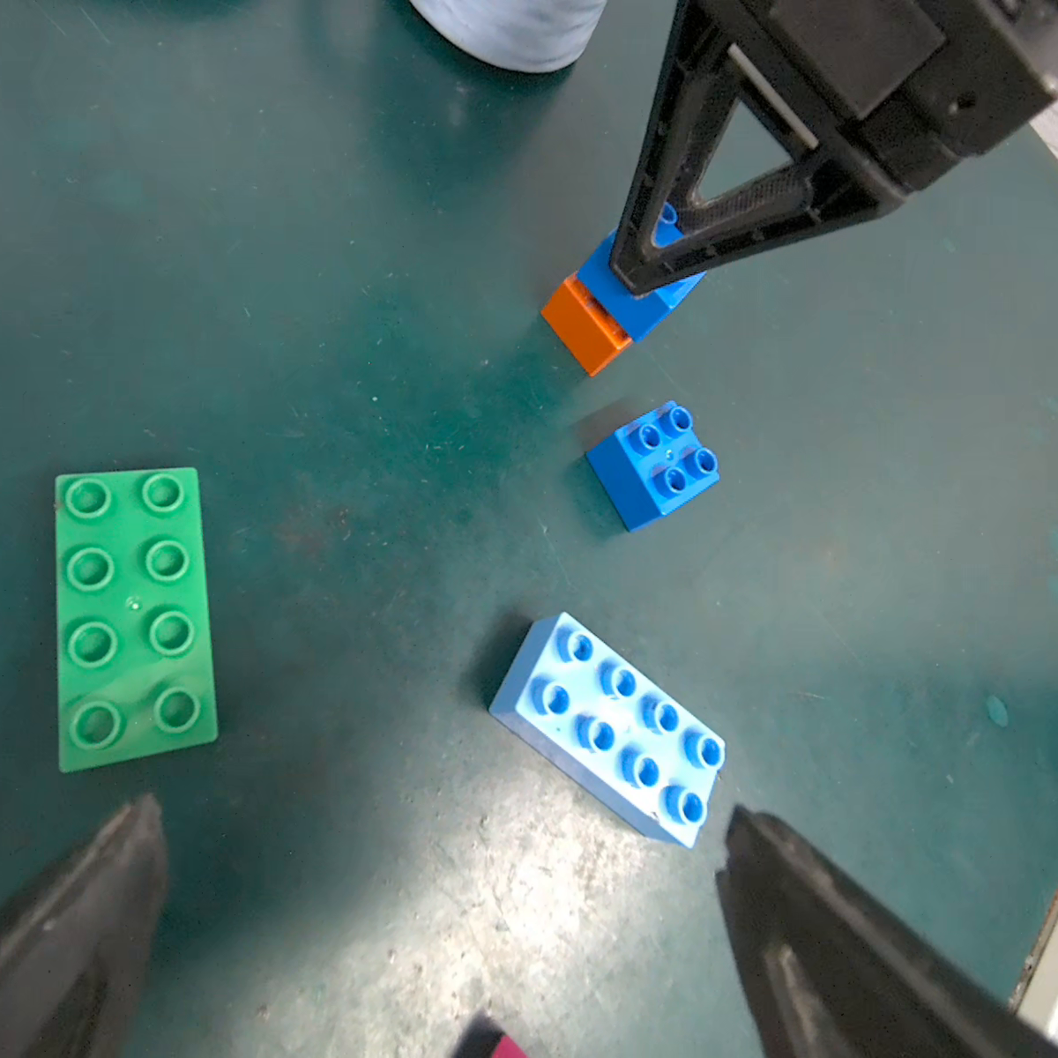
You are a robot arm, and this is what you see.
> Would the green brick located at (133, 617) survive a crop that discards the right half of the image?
Yes
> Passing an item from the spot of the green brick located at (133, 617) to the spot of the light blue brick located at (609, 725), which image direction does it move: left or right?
Right
